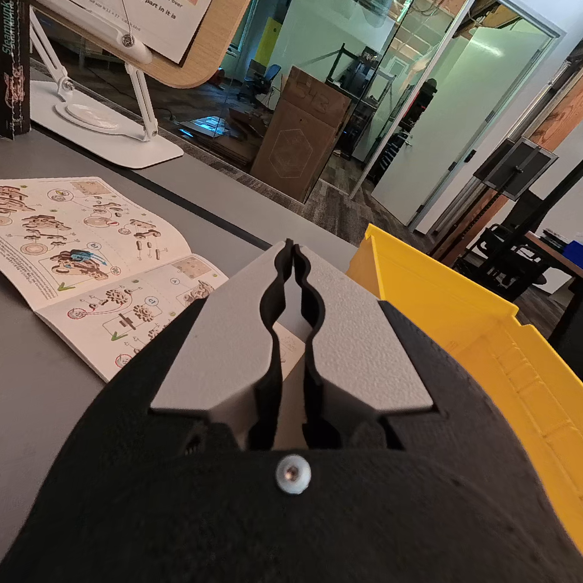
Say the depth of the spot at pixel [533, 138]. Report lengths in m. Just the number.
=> 2.17
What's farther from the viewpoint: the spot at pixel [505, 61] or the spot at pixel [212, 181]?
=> spot at pixel [505, 61]
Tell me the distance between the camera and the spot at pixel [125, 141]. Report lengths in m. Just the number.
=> 0.42
